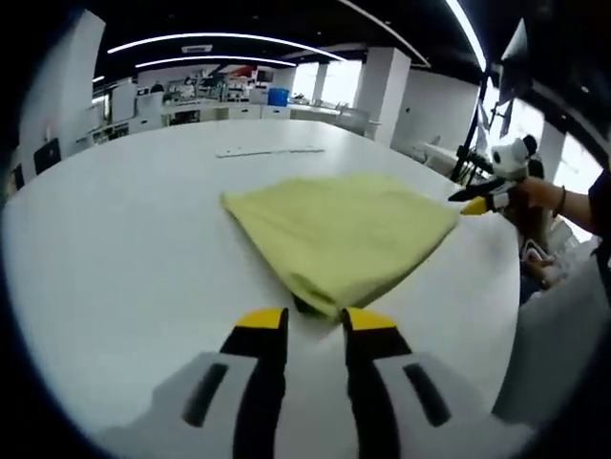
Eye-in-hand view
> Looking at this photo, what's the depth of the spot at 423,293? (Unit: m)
0.177
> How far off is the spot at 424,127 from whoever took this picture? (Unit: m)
4.168
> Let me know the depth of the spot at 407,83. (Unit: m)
4.088
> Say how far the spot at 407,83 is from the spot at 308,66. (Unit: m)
3.664
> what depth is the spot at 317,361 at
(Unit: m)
0.113
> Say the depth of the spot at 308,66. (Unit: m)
5.664
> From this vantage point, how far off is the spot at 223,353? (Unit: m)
0.062
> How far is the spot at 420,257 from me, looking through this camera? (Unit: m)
0.221
